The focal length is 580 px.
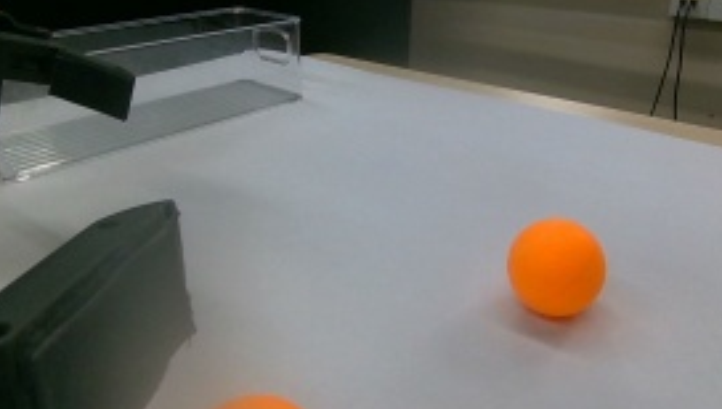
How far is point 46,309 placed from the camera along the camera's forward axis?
6.5cm

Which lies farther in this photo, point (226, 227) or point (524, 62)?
point (524, 62)

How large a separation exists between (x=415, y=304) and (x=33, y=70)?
0.677 feet

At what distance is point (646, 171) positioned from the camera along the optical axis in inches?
14.12

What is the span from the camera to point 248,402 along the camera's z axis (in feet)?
0.538

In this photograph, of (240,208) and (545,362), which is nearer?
(545,362)

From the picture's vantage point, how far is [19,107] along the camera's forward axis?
0.371 metres

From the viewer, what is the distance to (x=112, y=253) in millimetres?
72

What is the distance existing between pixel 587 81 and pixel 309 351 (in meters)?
1.463

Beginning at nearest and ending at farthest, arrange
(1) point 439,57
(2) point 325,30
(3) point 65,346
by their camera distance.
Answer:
1. (3) point 65,346
2. (2) point 325,30
3. (1) point 439,57

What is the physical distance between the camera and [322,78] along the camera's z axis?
0.585 m

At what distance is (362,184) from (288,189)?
4.6cm

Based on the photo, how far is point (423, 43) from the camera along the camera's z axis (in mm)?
1864

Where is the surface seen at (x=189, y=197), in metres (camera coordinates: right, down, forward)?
(-0.102, -0.004, 0.356)

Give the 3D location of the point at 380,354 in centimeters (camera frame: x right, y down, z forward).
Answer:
(0.8, 5.8, 22.6)

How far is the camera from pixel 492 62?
5.560 ft

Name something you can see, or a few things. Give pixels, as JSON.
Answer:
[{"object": "clear plastic tray", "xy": [149, 86]}]

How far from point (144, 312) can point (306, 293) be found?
0.186 m
